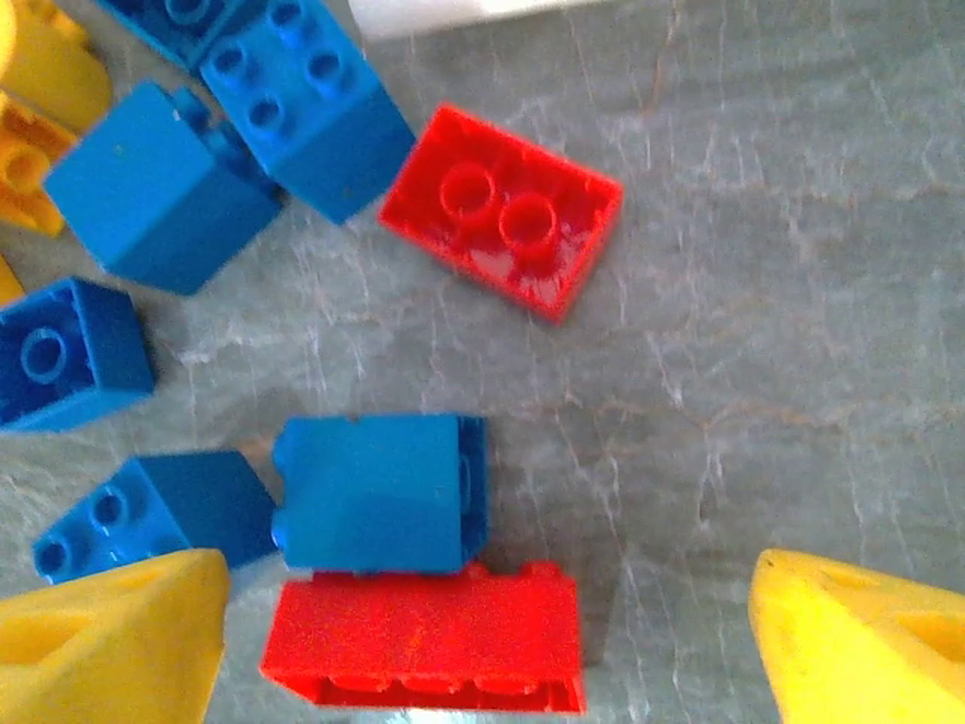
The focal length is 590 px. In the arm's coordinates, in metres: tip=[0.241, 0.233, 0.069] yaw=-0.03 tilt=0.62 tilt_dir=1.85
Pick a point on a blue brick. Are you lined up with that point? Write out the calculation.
Blue brick: at (377, 490)
Where the gripper would land if lowered straight down: (535, 528)
Error right in the picture: about -0.028 m
Error up in the picture: about 0.011 m
Picture right, in the arm's axes = (cos(yaw), sin(yaw)) = (cos(-0.03), sin(-0.03)) = (1.000, -0.030)
Picture up, in the arm's axes = (-sin(yaw), cos(yaw)) = (0.030, 1.000)
Move = error right * picture right + error up * picture up = -0.028 * (1.000, -0.030) + 0.011 * (0.030, 1.000) = (-0.028, 0.012) m
Target = tip + move = (0.241, 0.233) + (-0.028, 0.012) = (0.213, 0.245) m
Distance to move = sqrt((-0.028)^2 + 0.012^2) = 0.030 m
Lined up (within 0.02 m)? 0.030 >= 0.02, so no
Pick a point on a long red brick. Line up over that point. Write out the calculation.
Long red brick: at (422, 644)
Where the gripper would land if lowered straight down: (535, 528)
Error right in the picture: about -0.018 m
Error up in the picture: about -0.018 m
Picture right, in the arm's axes = (cos(yaw), sin(yaw)) = (cos(-0.03), sin(-0.03)) = (1.000, -0.030)
Picture up, in the arm's axes = (-sin(yaw), cos(yaw)) = (0.030, 1.000)
Move = error right * picture right + error up * picture up = -0.018 * (1.000, -0.030) + (-0.018) * (0.030, 1.000) = (-0.019, -0.017) m
Target = tip + move = (0.241, 0.233) + (-0.019, -0.017) = (0.222, 0.216) m
Distance to move = sqrt((-0.019)^2 + (-0.017)^2) = 0.025 m
Lined up before moving (within 0.02 m)? 0.025 >= 0.02, so no
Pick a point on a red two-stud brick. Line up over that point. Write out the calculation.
Red two-stud brick: at (501, 208)
Where the gripper would land if lowered straight down: (535, 528)
Error right in the picture: about -0.005 m
Error up in the picture: about 0.075 m
Picture right, in the arm's axes = (cos(yaw), sin(yaw)) = (cos(-0.03), sin(-0.03)) = (1.000, -0.030)
Picture up, in the arm's axes = (-sin(yaw), cos(yaw)) = (0.030, 1.000)
Move = error right * picture right + error up * picture up = -0.005 * (1.000, -0.030) + 0.075 * (0.030, 1.000) = (-0.003, 0.075) m
Target = tip + move = (0.241, 0.233) + (-0.003, 0.075) = (0.238, 0.308) m
Distance to move = sqrt((-0.003)^2 + 0.075^2) = 0.075 m
Lined up before moving (within 0.02 m)? 0.075 >= 0.02, so no
